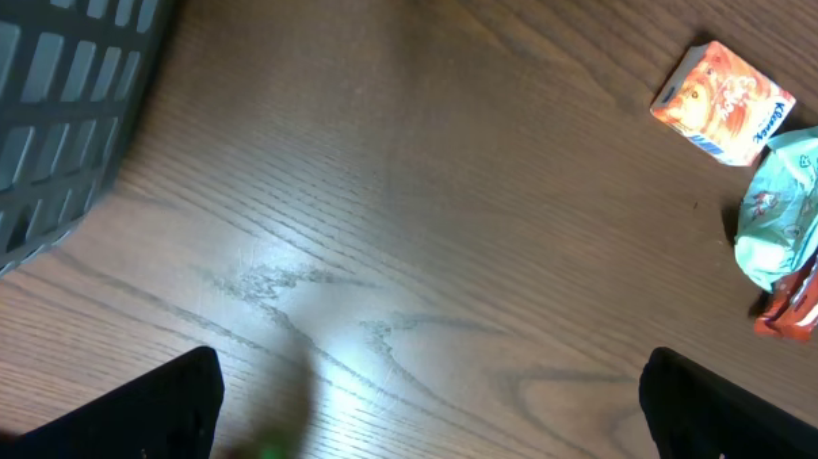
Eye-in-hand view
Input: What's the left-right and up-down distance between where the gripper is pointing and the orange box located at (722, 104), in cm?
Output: right 19.0, up 1.2
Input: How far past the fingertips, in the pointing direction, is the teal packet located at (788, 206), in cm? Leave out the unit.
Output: 20.6
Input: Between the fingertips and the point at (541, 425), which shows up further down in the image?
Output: the point at (541, 425)
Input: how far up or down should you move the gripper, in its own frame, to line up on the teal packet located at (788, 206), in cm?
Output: down 5.6
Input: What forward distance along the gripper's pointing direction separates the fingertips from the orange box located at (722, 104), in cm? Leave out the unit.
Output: 21.6
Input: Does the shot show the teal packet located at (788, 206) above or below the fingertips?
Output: above
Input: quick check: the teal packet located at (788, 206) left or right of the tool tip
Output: right
